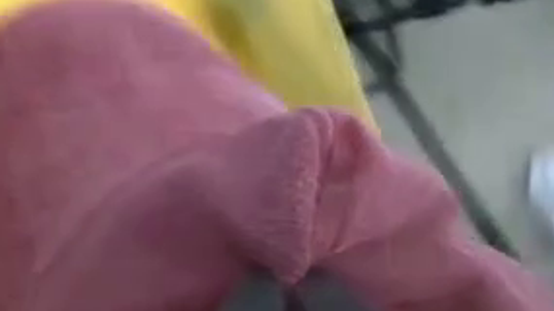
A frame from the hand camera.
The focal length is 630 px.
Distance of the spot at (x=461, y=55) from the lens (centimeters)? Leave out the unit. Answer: 190.9
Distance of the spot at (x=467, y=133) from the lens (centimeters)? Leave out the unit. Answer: 180.0
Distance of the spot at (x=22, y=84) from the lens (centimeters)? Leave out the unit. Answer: 16.1
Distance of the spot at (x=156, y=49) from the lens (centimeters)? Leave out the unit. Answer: 16.7
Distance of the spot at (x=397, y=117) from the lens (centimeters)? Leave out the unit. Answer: 167.4
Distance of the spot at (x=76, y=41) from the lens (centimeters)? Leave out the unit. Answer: 16.4
